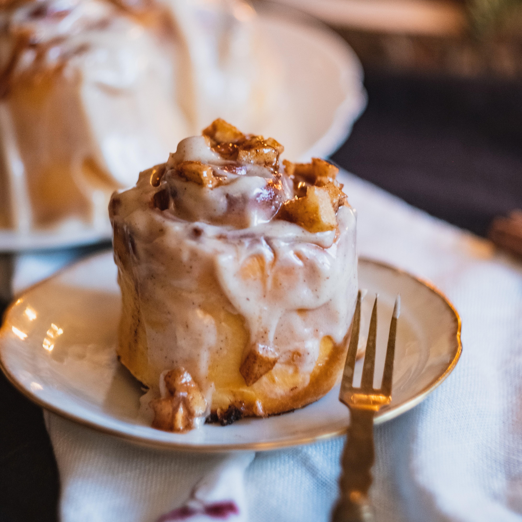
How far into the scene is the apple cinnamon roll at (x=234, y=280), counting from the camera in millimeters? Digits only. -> 260
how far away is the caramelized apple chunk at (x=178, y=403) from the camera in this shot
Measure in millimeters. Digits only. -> 258
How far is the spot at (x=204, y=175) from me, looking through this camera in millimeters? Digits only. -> 261
